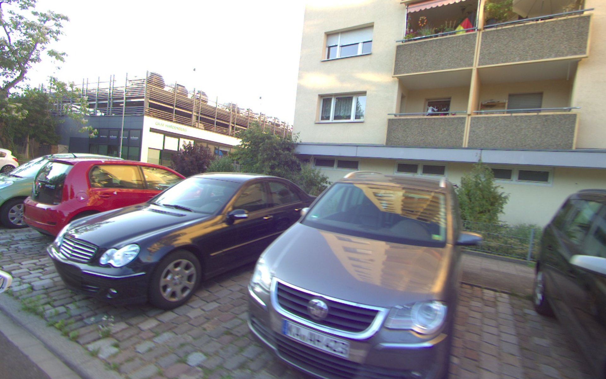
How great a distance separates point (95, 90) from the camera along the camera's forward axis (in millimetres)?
33588

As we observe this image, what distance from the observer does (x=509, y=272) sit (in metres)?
5.92

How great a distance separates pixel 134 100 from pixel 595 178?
1536 inches

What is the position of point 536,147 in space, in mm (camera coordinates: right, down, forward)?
(7164, -1497, 9621)

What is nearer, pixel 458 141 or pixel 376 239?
pixel 376 239

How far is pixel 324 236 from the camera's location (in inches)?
116

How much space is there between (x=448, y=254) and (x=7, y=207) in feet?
25.4

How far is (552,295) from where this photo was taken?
12.3 ft

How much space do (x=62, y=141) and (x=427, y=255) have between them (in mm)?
45252

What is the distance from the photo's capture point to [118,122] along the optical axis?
30801 millimetres

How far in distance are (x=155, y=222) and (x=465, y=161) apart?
998cm

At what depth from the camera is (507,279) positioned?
543cm

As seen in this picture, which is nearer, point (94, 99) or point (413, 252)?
point (413, 252)

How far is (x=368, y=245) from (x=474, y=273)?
3781 millimetres

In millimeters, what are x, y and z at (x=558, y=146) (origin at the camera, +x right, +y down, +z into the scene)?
(7600, -1473, 9325)

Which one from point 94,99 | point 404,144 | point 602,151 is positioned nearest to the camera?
point 602,151

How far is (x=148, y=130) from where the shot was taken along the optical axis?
1152 inches

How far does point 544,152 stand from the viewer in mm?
9260

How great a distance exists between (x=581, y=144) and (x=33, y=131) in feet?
134

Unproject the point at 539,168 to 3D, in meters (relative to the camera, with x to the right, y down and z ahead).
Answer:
(7.54, -0.92, 9.96)

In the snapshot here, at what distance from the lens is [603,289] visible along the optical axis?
2322mm

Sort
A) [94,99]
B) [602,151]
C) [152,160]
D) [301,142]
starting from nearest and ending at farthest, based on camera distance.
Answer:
[602,151], [301,142], [94,99], [152,160]

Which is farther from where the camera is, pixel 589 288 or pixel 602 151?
pixel 602 151
